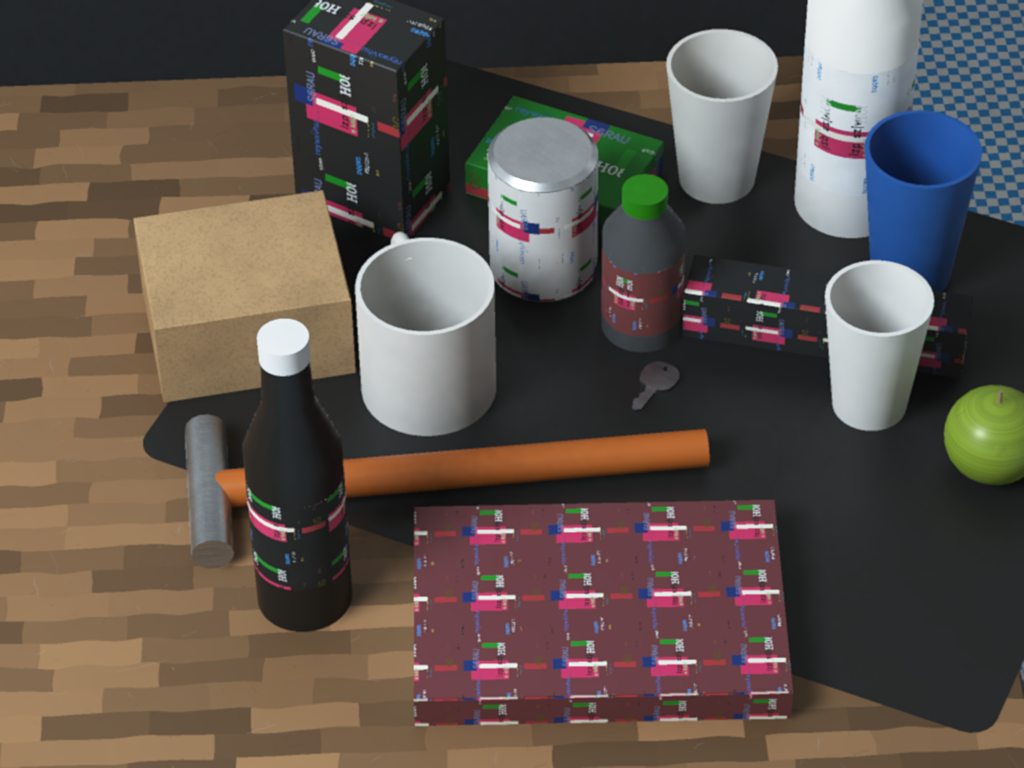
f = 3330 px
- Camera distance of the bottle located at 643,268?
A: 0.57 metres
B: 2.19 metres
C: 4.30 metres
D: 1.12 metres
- B
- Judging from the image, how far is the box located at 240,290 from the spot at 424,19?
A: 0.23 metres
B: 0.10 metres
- A
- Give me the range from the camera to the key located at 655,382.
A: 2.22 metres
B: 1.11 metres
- A
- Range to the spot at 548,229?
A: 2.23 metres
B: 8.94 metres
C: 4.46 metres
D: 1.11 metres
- A
